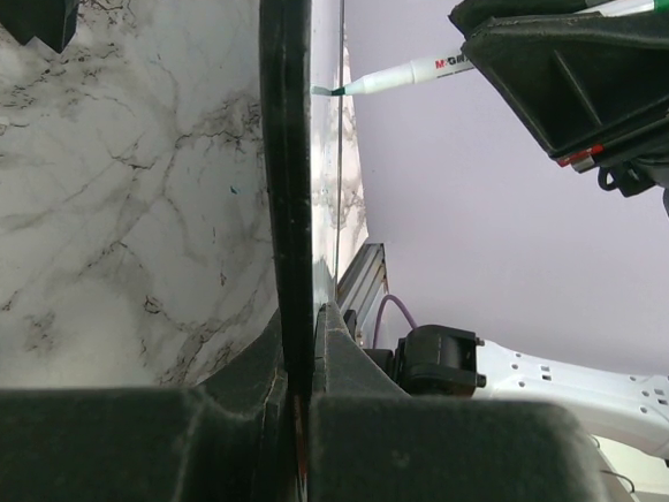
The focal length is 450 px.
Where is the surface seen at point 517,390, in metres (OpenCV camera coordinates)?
(0.168, 0.128, 0.411)

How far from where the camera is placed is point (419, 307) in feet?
2.55

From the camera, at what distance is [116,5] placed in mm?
204

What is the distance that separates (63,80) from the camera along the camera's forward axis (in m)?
0.18

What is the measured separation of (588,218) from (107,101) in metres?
0.66

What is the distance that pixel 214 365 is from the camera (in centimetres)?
27.5

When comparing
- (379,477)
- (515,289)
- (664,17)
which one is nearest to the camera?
(379,477)

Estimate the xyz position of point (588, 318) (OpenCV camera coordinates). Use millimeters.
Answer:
(401, 106, 709)

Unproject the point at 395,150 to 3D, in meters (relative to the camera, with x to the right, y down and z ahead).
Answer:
(0.093, -0.153, 0.687)

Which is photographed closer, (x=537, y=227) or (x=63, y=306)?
(x=63, y=306)

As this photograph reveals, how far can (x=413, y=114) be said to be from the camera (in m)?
0.66

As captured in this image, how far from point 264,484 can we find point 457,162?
66.0 centimetres

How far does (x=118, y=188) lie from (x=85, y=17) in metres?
0.07

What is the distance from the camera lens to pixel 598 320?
0.71m

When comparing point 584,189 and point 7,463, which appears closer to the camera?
point 7,463

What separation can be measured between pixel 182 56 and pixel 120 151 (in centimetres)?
8.0

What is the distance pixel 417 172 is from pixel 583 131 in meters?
0.49

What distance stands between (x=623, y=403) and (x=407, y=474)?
45.9cm

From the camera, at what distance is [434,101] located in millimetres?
649

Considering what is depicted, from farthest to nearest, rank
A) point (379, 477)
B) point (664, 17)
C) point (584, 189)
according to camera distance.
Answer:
1. point (584, 189)
2. point (664, 17)
3. point (379, 477)

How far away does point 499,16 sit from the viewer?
6.95 inches

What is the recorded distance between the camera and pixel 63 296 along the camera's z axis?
0.17 metres

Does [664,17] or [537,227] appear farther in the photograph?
[537,227]
